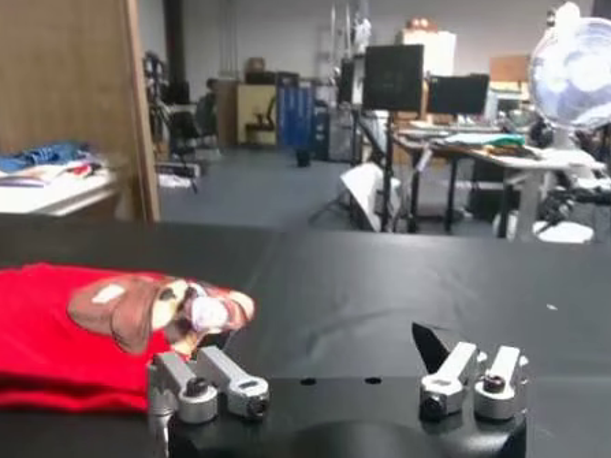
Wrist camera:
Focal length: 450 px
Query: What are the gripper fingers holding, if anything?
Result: Nothing clearly held
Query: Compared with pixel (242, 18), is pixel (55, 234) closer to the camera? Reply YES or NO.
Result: YES
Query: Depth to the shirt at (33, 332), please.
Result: around 36.9 cm
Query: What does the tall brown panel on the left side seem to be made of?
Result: It seems to be made of wood.
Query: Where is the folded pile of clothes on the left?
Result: On a white surface
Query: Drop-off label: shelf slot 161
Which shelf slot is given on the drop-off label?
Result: Slot 161
